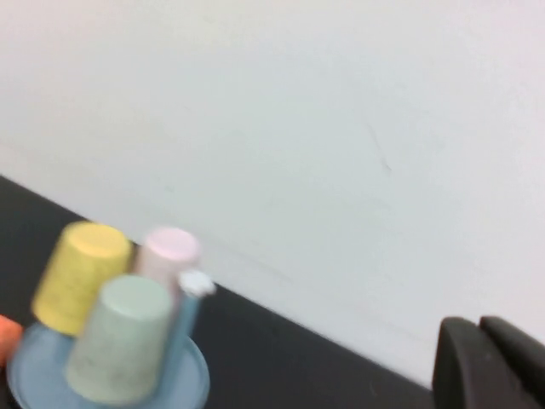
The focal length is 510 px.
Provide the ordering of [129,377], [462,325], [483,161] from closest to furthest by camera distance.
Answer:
1. [462,325]
2. [129,377]
3. [483,161]

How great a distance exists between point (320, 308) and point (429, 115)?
0.792 feet

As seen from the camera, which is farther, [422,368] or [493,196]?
[422,368]

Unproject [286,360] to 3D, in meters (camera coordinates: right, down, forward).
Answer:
(0.021, 0.151, 0.519)

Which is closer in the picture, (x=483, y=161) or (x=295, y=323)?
(x=483, y=161)

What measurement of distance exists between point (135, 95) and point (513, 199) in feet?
1.24

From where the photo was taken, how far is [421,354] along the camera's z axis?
0.56 m

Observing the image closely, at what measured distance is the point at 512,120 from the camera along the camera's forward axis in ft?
1.45

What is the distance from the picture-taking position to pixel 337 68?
46.6 centimetres

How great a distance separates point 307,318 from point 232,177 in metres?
0.18

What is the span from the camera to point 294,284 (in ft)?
1.87

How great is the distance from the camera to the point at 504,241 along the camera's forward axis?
0.49 metres

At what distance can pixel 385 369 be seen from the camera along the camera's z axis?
55.2 cm

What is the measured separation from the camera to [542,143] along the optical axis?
44.3 cm

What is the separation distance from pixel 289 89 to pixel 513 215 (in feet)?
0.78

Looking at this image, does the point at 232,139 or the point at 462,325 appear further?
the point at 232,139

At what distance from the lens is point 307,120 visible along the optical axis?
1.622 ft

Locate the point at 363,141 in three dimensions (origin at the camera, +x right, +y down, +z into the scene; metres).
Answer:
(0.092, -0.066, 0.485)

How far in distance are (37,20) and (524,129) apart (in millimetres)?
474

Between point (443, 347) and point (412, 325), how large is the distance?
18.45 inches

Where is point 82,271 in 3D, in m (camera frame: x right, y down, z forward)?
(-0.135, 0.045, 0.382)

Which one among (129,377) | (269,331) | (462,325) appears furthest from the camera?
(269,331)

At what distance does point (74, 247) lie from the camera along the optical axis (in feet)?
1.27
